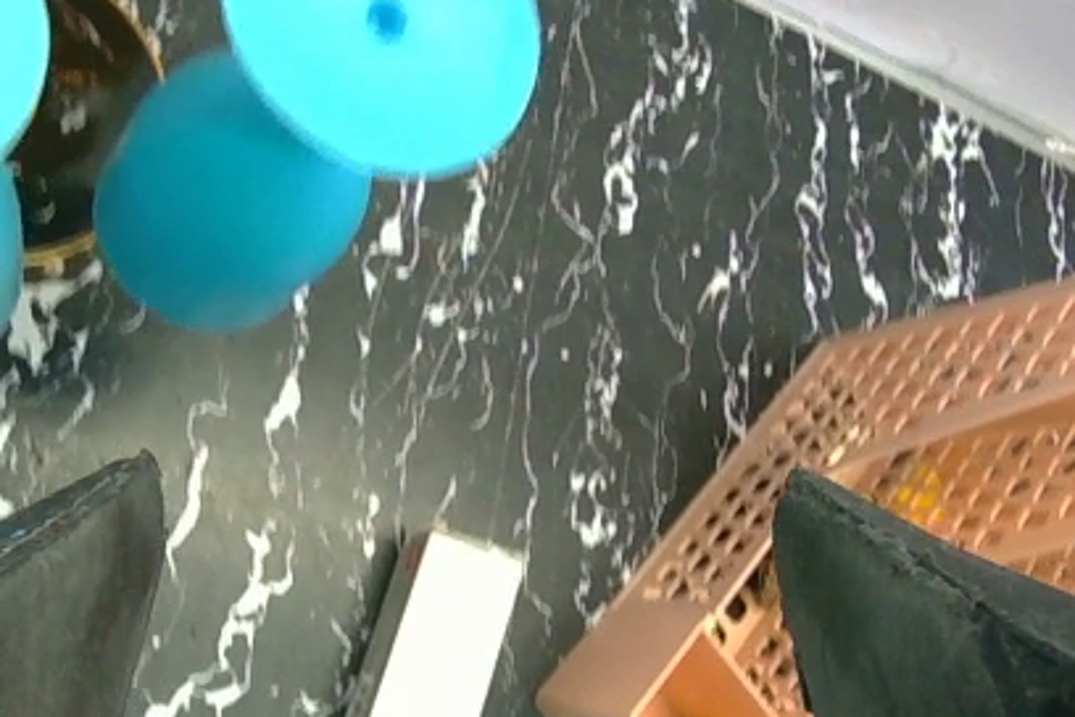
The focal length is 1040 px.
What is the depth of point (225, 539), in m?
0.492
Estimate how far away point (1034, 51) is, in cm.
78.1
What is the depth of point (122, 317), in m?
0.487
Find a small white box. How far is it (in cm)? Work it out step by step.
Pixel: (428, 668)
Opposite edges: (372, 640), (491, 676)
Apparent size = √((491 − 372)² + (676 − 640)²) = 124 px
Actual size ≈ 6.0 cm
Distance from the camera = focal length × actual size / apparent size = 1040 × 6.0 / 124 = 50.3 cm
